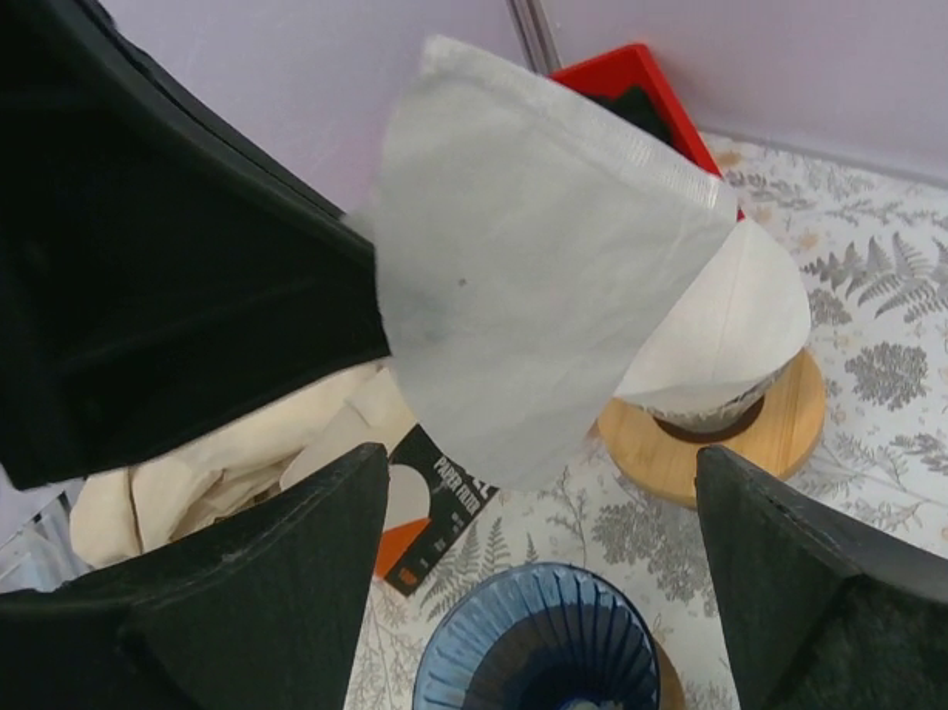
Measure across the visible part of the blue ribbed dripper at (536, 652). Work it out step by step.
True size: about 9.0 cm
Endpoints: (425, 652), (653, 652)
Apparent size = 653 - 425 = 228 px
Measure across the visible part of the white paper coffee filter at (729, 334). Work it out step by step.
True size: about 8.9 cm
Endpoints: (668, 413), (791, 258)
Apparent size = sqrt((791 - 668)^2 + (413 - 258)^2) = 198 px
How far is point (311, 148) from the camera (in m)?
0.74
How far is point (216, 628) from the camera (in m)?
0.07
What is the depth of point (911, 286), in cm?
53.9
